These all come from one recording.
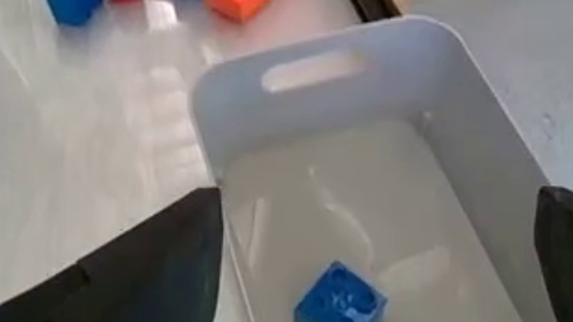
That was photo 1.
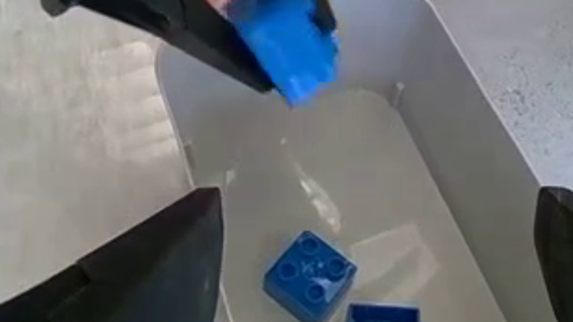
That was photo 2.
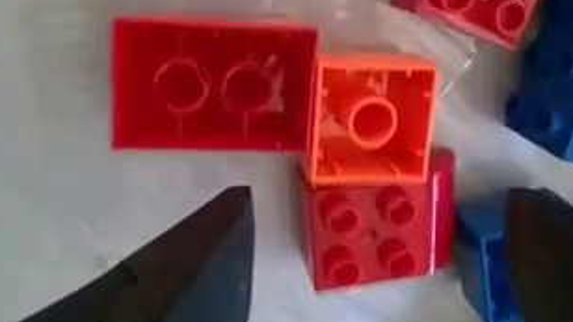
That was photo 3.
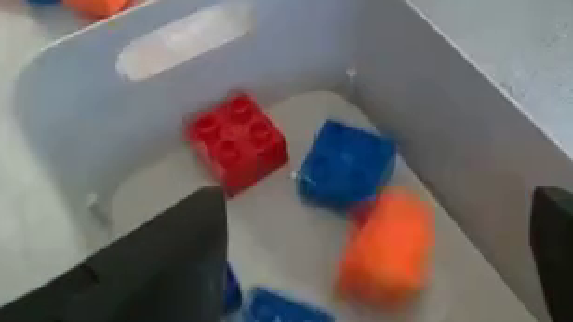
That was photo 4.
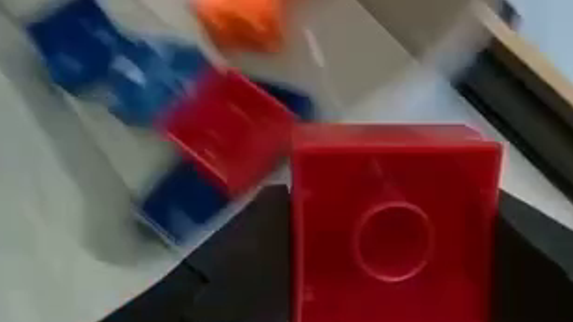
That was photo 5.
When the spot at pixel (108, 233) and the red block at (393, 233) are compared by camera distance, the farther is the spot at pixel (108, 233).
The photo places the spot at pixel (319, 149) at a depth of 88 mm.
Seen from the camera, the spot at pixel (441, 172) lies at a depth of 88 mm.
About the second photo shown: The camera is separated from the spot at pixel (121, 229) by 318 mm.
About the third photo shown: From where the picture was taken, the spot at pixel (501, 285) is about 177 mm away.
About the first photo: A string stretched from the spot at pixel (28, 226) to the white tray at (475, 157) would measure 238 mm.
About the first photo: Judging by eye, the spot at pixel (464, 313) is 299 mm from the camera.
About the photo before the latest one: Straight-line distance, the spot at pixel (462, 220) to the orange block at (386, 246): 47 mm.
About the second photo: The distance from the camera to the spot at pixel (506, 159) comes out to 259 mm.
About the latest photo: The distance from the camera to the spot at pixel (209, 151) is 194 mm.
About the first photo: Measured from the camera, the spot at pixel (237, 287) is 314 mm away.
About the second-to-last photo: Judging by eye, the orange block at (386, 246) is 208 mm from the camera.
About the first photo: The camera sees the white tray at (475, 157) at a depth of 302 mm.
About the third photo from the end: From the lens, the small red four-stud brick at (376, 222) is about 166 mm away.
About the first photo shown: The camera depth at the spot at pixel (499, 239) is 297 mm.
